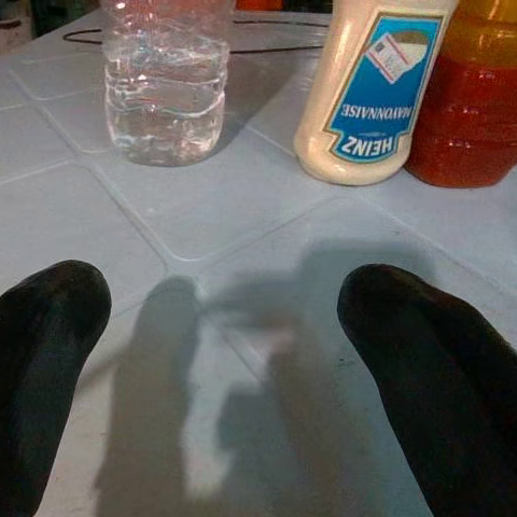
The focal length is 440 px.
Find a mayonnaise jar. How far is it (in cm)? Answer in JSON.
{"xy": [376, 92], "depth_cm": 19.3}
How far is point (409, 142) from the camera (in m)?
0.221
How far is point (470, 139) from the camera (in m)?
0.211
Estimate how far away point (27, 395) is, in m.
0.064
